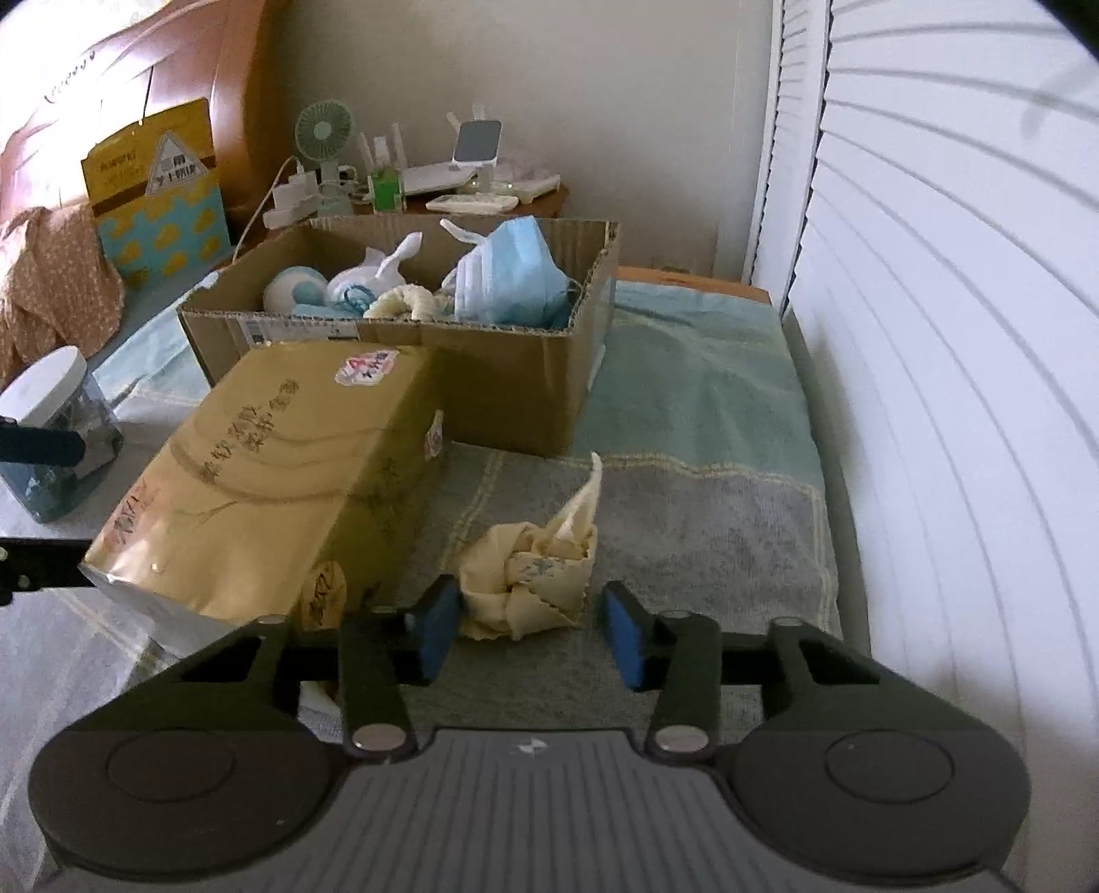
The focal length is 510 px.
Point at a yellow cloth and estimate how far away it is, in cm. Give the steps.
Location: (524, 578)
Endpoints: (475, 542), (595, 550)
Size in the image = sqrt((595 - 475)**2 + (550 - 542)**2) = 120 px
Actual size ~ 3.8 cm
Distance from the camera = focal length * actual size / size in the image = 510 * 3.8 / 120 = 16.1 cm
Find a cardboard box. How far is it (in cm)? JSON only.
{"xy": [284, 500], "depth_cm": 13.6}
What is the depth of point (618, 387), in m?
0.260
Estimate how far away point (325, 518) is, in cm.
13.5
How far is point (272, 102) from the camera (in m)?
0.662
